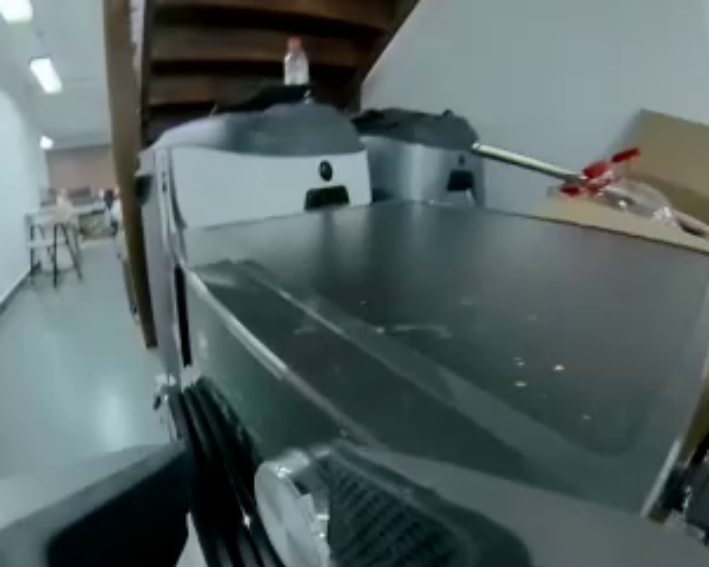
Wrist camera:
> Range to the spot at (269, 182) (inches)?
29.0in
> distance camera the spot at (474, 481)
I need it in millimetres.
85mm
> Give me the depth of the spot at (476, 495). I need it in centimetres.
8.0cm
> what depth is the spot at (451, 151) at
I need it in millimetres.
1217mm
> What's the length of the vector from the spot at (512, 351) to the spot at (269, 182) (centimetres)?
66.1cm
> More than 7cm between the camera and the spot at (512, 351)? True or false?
true
